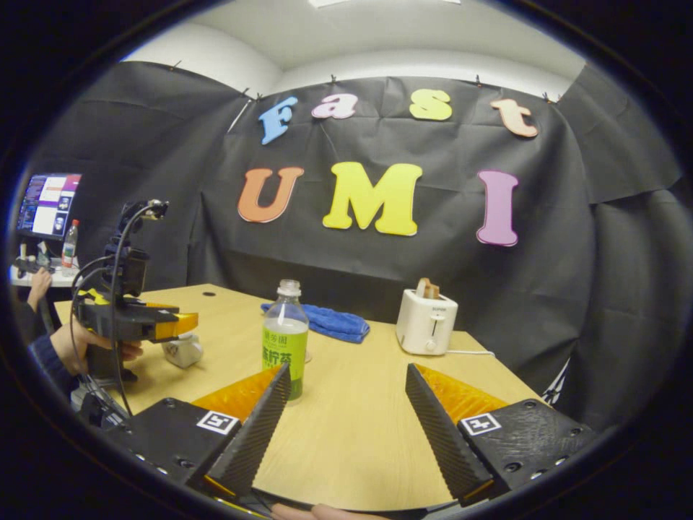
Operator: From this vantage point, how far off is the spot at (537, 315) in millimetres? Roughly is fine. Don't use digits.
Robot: Five hundred fifty-one millimetres.
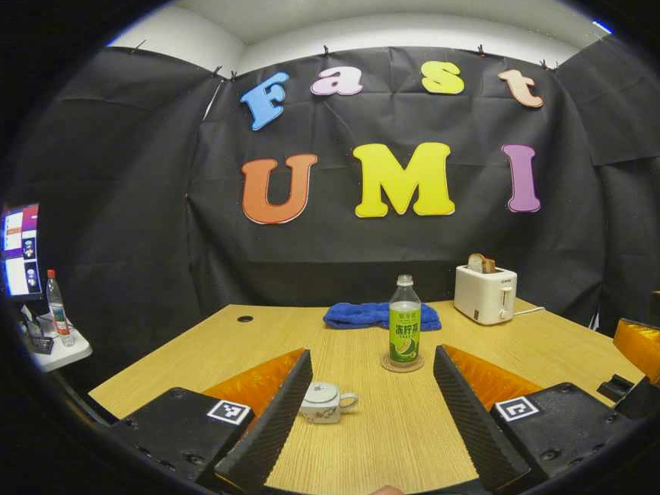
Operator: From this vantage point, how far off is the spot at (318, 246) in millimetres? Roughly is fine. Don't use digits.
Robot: Eight hundred eighteen millimetres.
